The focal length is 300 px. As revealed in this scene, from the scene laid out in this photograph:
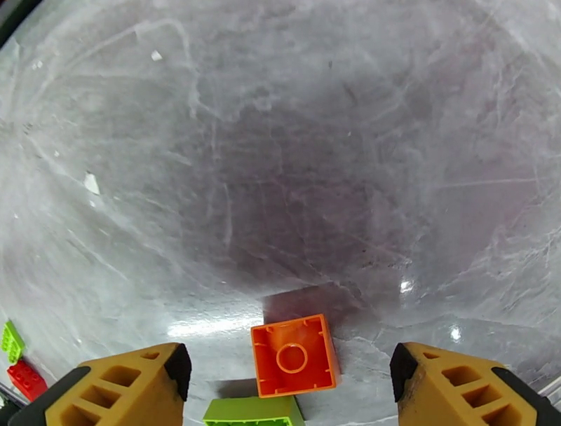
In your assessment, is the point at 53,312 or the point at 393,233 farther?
the point at 53,312

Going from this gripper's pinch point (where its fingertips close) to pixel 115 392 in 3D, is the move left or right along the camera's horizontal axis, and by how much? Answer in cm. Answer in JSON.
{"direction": "left", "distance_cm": 4.6}

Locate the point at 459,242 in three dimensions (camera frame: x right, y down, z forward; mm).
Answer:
(79, 13, 117)

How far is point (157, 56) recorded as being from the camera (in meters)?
0.12

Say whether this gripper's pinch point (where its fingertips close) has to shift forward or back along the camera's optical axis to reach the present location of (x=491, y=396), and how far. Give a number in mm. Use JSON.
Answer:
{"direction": "back", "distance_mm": 40}

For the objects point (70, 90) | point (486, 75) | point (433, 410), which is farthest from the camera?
point (70, 90)

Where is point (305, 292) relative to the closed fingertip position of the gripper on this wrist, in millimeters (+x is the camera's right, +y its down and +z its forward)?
(6, -15, 38)

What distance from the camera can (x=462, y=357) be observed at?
0.07 metres

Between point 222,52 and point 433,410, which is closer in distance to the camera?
point 433,410

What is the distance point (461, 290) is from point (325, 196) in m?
0.08

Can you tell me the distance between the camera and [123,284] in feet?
0.45

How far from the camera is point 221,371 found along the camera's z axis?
0.14 metres

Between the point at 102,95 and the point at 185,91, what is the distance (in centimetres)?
5.5

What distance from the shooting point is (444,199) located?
0.12 m

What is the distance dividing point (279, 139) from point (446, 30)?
3.94 inches

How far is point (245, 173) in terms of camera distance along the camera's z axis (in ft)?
0.40

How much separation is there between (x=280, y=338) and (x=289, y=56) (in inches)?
4.76

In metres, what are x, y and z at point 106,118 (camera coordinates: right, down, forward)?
(-0.096, -0.051, 0.126)

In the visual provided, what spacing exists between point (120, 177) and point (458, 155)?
162 mm

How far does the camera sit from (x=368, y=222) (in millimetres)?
120

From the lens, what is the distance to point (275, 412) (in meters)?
0.12

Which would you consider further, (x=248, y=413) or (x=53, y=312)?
(x=53, y=312)

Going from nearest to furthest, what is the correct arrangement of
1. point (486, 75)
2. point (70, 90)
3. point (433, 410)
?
point (433, 410), point (486, 75), point (70, 90)

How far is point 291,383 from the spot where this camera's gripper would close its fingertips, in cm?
2.5

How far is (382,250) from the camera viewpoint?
0.12 metres

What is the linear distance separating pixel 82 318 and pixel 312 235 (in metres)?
0.16

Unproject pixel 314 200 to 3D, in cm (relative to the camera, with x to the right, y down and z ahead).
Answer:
(1.1, -0.6, 12.1)
